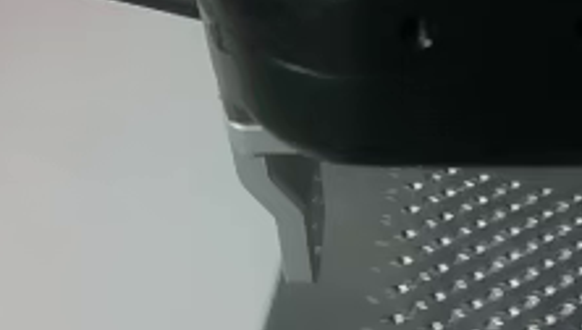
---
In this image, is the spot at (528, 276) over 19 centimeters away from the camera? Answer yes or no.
Yes.
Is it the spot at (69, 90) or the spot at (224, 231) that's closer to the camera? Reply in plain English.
The spot at (224, 231) sits closer.
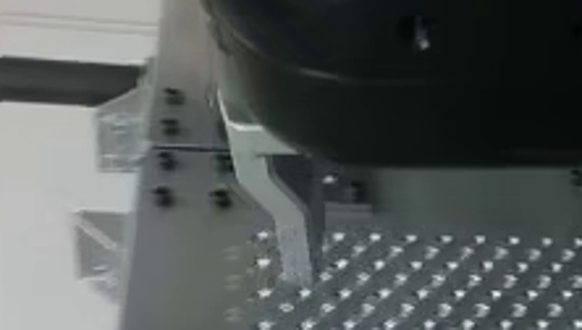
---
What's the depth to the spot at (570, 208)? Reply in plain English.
Maybe 45.8 centimeters.
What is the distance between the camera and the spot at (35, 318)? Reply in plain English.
It's about 38.3 centimeters away.
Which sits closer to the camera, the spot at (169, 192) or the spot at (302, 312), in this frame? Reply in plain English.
The spot at (302, 312) is the nearer one.
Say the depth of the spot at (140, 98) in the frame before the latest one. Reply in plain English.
Close to 53.0 centimeters.
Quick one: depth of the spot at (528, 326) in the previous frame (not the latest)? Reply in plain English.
Estimated at 39.6 centimeters.
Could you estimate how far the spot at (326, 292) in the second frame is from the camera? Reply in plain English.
Close to 39.2 centimeters.
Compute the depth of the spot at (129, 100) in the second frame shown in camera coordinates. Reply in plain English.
Its depth is about 51.8 centimeters.
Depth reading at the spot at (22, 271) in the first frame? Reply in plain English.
40.3 centimeters or so.
